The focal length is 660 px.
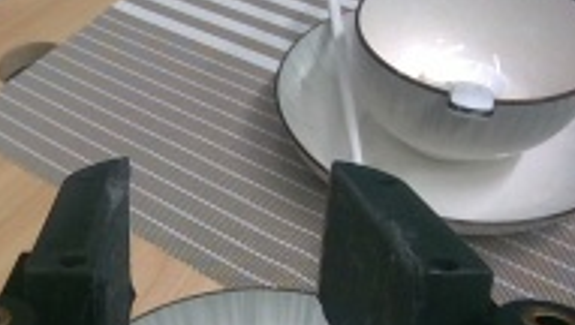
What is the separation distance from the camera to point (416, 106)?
1.014 ft

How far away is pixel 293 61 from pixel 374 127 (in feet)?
0.20

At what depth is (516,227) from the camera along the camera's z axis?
311mm

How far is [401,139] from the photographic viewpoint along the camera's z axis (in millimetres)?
339

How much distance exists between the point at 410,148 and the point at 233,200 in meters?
0.10

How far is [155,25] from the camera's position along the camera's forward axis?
452 millimetres

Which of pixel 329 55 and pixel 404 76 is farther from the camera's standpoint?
pixel 329 55

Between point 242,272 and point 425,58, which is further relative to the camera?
point 425,58

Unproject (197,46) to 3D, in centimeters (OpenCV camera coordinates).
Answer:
(-6.1, -7.7, 43.7)

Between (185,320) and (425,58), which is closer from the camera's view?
(185,320)

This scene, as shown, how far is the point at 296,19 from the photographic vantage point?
18.27 inches

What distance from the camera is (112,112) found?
38.6 centimetres

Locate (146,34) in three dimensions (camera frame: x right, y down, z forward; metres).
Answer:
(-0.097, -0.088, 0.443)

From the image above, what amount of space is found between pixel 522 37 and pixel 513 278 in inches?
5.05

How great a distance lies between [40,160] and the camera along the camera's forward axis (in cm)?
35.4

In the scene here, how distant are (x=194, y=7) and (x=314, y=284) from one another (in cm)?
24.4

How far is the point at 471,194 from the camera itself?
1.142 feet

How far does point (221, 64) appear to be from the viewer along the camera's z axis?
42.4 centimetres

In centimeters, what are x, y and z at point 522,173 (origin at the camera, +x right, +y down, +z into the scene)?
(11.7, 0.6, 36.0)

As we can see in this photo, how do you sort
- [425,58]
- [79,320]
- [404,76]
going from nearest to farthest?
[79,320] < [404,76] < [425,58]

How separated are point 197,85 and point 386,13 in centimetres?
12.0

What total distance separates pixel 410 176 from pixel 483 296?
0.28 metres

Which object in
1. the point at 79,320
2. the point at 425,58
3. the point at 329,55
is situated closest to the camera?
the point at 79,320
